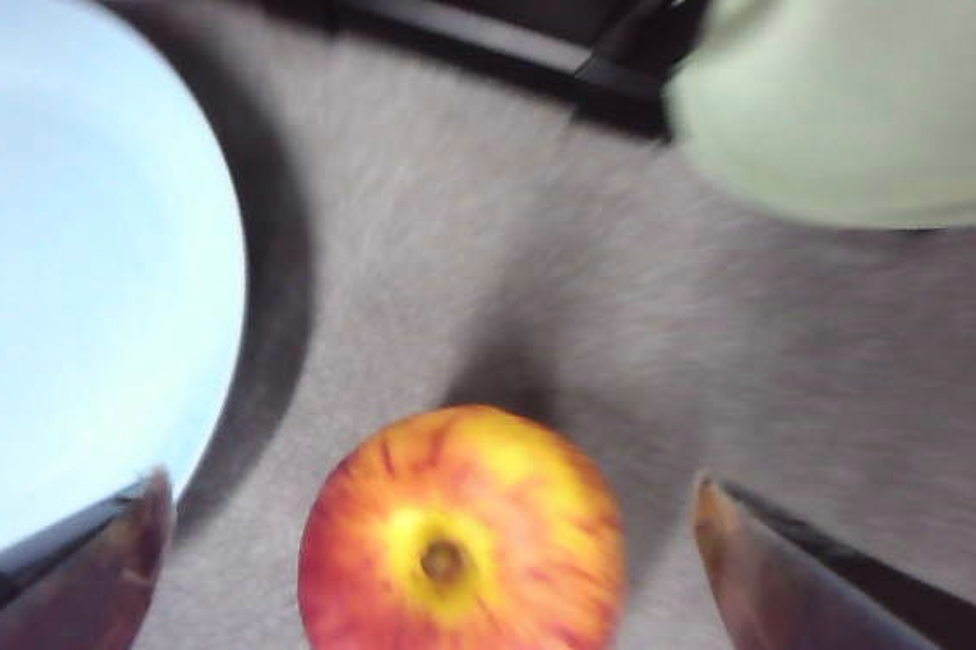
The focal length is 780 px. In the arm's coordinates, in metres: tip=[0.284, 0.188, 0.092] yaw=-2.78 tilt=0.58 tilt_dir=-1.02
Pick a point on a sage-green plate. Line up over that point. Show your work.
Sage-green plate: at (838, 80)
Going straight down, the gripper lands at: (447, 495)
Offset right in the image ≈ 0.087 m
Offset up in the image ≈ 0.095 m
Image right, in the arm's axes = (cos(yaw), sin(yaw)) = (cos(-2.78), sin(-2.78)) = (-0.935, -0.354)
Image up, in the arm's axes = (-sin(yaw), cos(yaw)) = (0.354, -0.935)
Move = offset right × image right + offset up × image up = 0.087 × (-0.935, -0.354) + 0.095 × (0.354, -0.935) = (-0.048, -0.120) m
New position = tip + move = (0.284, 0.188) + (-0.048, -0.120) = (0.236, 0.068) m
Distance to move = √((-0.048)² + (-0.120)²) = 0.129 m
Lined up before moving (within 0.02 m)? 0.129 ≥ 0.02, so no
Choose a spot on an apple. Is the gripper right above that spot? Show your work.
Apple: at (464, 562)
Going straight down, the gripper lands at: (447, 495)
Offset right in the image ≈ 0.004 m
Offset up in the image ≈ -0.013 m
Image right, in the arm's axes = (cos(yaw), sin(yaw)) = (cos(-2.78), sin(-2.78)) = (-0.935, -0.354)
Image up, in the arm's axes = (-sin(yaw), cos(yaw)) = (0.354, -0.935)
Move = offset right × image right + offset up × image up = 0.004 × (-0.935, -0.354) + (-0.013) × (0.354, -0.935) = (-0.008, 0.011) m
New position = tip + move = (0.284, 0.188) + (-0.008, 0.011) = (0.276, 0.199) m
Distance to move = √((-0.008)² + 0.011²) = 0.014 m
Lined up (within 0.02 m)? 0.014 < 0.02, so yes
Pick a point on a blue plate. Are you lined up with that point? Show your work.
Blue plate: at (25, 275)
Going straight down, the gripper lands at: (447, 495)
Offset right in the image ≈ -0.135 m
Offset up in the image ≈ 0.064 m
Image right, in the arm's axes = (cos(yaw), sin(yaw)) = (cos(-2.78), sin(-2.78)) = (-0.935, -0.354)
Image up, in the arm's axes = (-sin(yaw), cos(yaw)) = (0.354, -0.935)
Move = offset right × image right + offset up × image up = -0.135 × (-0.935, -0.354) + 0.064 × (0.354, -0.935) = (0.149, -0.012) m
New position = tip + move = (0.284, 0.188) + (0.149, -0.012) = (0.433, 0.176) m
Distance to move = √(0.149² + (-0.012)²) = 0.149 m
Lined up (within 0.02 m)? 0.149 ≥ 0.02, so no
